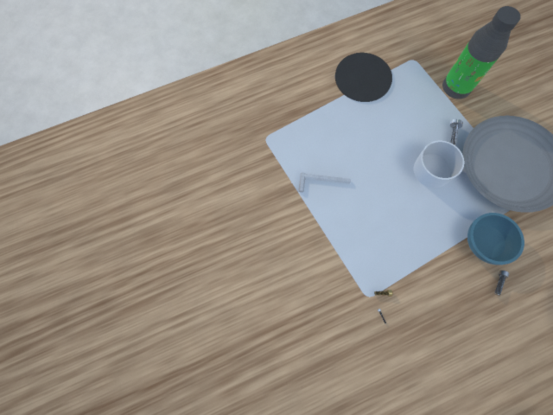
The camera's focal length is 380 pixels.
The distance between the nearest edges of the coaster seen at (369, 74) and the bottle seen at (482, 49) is 9 centimeters.
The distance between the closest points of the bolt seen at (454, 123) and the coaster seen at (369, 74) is 11 centimeters.
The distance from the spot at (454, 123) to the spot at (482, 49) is 11 centimeters.
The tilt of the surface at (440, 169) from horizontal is 0°.
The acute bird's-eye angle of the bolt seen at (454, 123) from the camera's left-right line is 73°.
